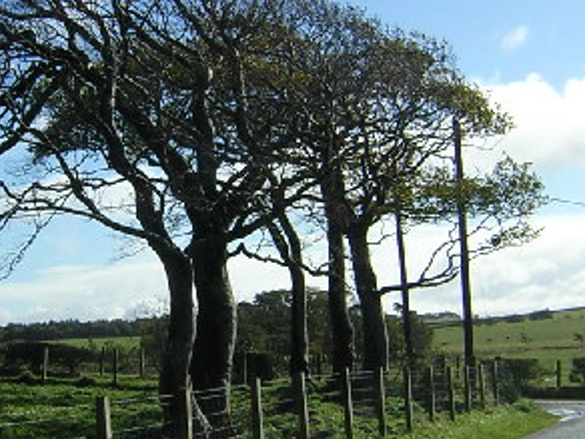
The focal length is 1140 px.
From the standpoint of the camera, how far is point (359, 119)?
24822mm

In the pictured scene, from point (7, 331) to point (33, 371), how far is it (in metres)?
30.8

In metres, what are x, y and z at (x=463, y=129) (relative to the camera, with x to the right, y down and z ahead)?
(4.74, -2.53, 32.47)

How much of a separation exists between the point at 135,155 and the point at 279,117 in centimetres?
315

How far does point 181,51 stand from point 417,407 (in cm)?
1049

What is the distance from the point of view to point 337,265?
95.1 ft

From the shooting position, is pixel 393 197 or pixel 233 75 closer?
pixel 233 75

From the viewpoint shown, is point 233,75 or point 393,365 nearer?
point 233,75

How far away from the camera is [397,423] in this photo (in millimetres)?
23562

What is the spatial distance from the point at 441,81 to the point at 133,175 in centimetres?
1206

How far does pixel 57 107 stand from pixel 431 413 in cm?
1079

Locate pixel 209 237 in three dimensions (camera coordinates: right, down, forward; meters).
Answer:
(-1.60, 0.34, 21.91)

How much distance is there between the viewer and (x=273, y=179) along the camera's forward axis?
2275cm

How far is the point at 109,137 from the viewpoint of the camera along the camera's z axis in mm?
19071

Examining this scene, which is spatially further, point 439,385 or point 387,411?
point 439,385

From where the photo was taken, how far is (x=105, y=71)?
19962 mm

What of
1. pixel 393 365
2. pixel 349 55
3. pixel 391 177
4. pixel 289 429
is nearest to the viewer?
pixel 289 429

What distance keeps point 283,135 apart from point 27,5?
5877 mm

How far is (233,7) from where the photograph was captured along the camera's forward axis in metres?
21.5

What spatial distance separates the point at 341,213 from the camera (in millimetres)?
27067

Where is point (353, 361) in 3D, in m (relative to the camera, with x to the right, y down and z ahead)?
(1.68, 3.98, 32.40)

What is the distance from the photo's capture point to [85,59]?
67.7 feet

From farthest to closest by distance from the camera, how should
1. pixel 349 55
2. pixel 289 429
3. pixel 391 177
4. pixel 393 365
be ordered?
1. pixel 393 365
2. pixel 391 177
3. pixel 349 55
4. pixel 289 429
